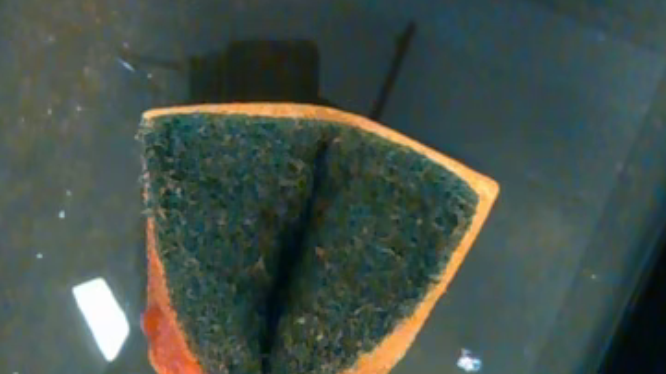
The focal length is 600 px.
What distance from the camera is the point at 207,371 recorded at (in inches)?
3.19

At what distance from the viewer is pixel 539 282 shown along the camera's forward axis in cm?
15.4

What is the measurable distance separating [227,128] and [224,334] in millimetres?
30

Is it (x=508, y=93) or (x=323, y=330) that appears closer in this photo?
(x=323, y=330)

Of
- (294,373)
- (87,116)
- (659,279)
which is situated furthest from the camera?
(659,279)

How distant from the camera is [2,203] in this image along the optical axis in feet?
0.43

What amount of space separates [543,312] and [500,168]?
0.04 metres

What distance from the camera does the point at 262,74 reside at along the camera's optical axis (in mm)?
136

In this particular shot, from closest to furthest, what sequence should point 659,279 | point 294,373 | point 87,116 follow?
point 294,373 → point 87,116 → point 659,279

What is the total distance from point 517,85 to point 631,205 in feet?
0.14

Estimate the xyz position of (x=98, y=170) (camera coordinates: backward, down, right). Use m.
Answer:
(-0.135, -0.004, -0.055)

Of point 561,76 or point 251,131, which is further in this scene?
point 561,76

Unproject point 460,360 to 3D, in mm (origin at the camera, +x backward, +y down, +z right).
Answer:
(-154, 44, 31)

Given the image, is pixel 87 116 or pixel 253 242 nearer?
pixel 253 242

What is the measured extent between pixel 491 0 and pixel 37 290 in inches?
4.95

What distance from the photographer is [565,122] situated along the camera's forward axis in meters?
0.15

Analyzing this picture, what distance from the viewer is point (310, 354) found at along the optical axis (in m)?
0.08

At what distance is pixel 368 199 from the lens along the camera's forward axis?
0.290ft

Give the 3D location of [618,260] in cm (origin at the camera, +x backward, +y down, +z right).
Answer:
(-15.5, 1.8, 6.9)

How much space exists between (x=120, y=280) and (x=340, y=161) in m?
0.08

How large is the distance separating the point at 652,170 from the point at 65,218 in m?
0.14

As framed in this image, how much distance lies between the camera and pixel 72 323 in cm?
14.0

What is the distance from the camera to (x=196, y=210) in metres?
0.08
